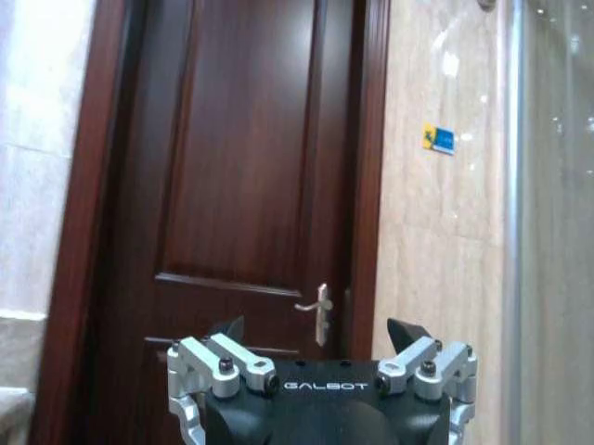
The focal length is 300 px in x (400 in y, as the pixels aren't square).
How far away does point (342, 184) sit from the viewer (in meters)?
1.02

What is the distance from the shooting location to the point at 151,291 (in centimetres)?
83.8

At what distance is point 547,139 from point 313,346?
1.08 metres

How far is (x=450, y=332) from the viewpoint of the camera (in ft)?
3.19

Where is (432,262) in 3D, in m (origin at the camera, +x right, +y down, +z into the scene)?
(0.422, 0.096, 0.980)

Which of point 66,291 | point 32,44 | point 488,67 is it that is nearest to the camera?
point 66,291

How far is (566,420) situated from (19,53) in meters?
1.80

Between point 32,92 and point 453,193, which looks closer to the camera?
point 32,92

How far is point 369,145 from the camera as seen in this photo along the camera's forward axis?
37.10 inches

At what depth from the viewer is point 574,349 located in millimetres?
1072

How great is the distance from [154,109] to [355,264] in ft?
2.25

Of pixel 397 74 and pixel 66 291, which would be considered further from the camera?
pixel 397 74

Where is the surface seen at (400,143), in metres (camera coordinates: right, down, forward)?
(0.322, -0.198, 0.990)

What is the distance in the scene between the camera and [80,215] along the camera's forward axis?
0.71 metres

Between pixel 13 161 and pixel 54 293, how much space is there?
257 mm

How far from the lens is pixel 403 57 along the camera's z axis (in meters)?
1.02

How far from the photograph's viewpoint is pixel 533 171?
1.11 m

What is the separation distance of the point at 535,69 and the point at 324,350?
1128 millimetres

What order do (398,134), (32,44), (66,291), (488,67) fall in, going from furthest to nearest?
(488,67)
(398,134)
(32,44)
(66,291)

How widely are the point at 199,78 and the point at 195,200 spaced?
287 millimetres

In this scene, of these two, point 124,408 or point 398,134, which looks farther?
point 398,134

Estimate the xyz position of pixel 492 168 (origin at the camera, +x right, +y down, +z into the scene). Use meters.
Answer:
(0.682, -0.148, 1.080)

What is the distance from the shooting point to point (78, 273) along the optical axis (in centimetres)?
70.0
